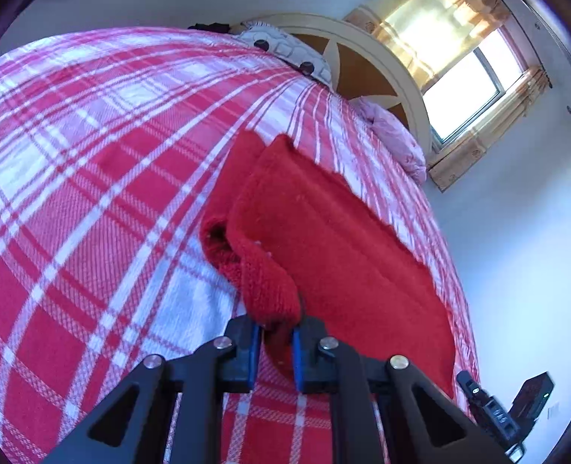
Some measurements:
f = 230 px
camera-to-round wooden headboard located at (373, 61) distance: 1.155 meters
the pink pillow located at (395, 139) depth from viewpoint: 1.089 meters
the red knitted garment located at (332, 233) observed depth: 0.207 meters
depth at the spot at (247, 141): 0.215 meters
direct distance the patterned pillow located at (283, 49)–the pink pillow located at (395, 139): 0.758 meters
the spot at (333, 198) vs the patterned pillow located at (283, 49) nearer: The spot at (333, 198)
